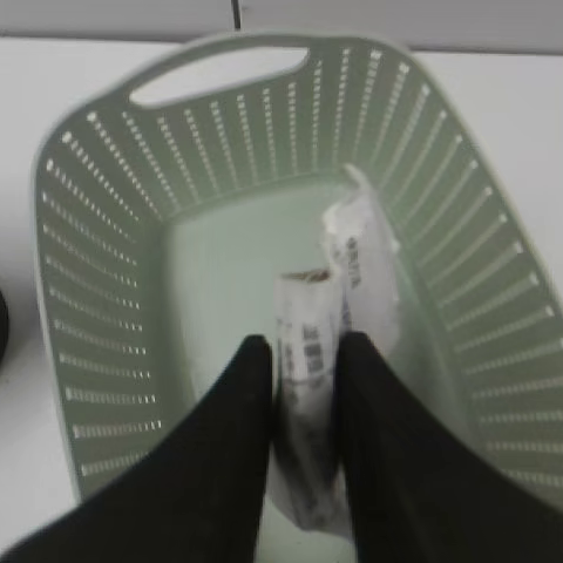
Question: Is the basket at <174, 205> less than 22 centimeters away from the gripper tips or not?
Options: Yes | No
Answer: Yes

